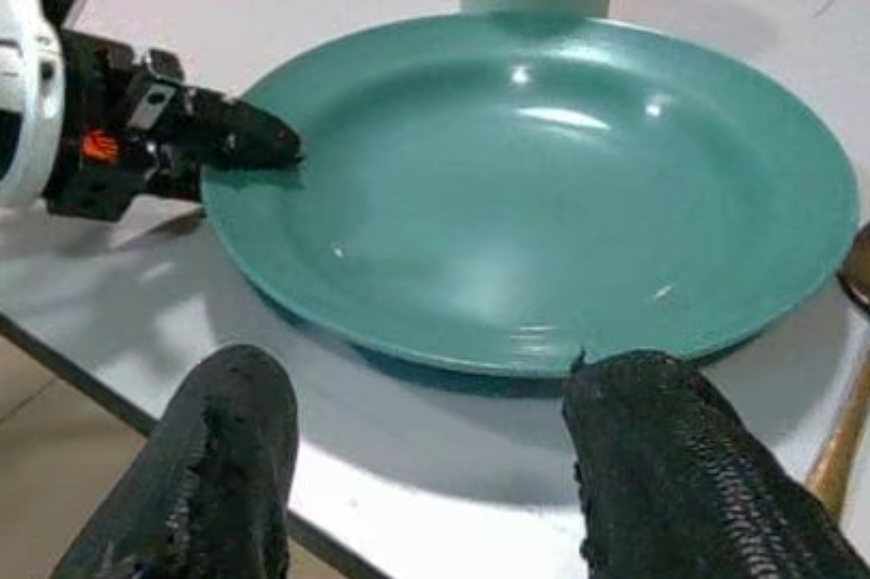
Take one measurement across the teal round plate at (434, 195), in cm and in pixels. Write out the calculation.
Actual size ≈ 22.5 cm
Opposite edges: (205, 195), (856, 195)
Size in the image = 856 − 205 = 651 px
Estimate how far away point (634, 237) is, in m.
0.325
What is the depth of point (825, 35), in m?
0.441
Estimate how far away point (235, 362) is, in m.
0.095
